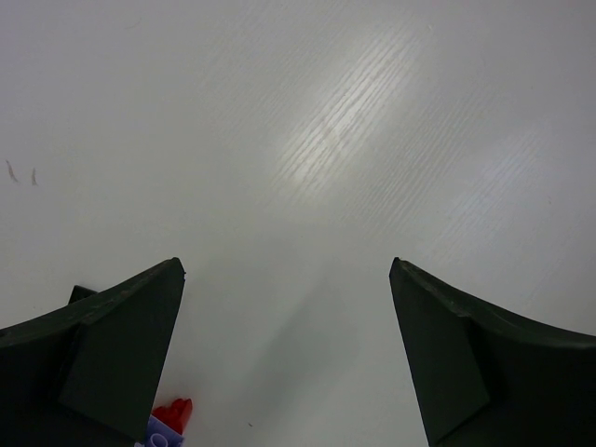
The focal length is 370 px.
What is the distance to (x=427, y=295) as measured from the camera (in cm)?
10.7

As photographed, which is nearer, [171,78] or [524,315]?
[171,78]

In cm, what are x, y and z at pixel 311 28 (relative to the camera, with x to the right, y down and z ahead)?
(0.8, -15.6, 28.9)

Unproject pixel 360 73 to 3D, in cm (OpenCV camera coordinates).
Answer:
(4.8, -12.1, 29.2)

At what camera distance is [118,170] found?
0.931ft

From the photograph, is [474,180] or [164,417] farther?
[474,180]

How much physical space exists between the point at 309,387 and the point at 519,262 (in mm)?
203

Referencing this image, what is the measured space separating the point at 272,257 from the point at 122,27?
0.702 ft

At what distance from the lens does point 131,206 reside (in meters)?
0.285

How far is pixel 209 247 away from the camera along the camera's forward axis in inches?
11.38

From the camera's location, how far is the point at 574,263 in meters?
0.305

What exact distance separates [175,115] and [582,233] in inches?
13.75

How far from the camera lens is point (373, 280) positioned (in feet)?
0.973

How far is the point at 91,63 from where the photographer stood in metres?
0.280

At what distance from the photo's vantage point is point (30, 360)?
67mm

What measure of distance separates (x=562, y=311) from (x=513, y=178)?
0.121m

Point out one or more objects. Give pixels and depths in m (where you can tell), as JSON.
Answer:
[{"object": "pale lilac brick", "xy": [160, 434]}, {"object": "red lego", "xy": [174, 413], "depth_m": 0.270}]
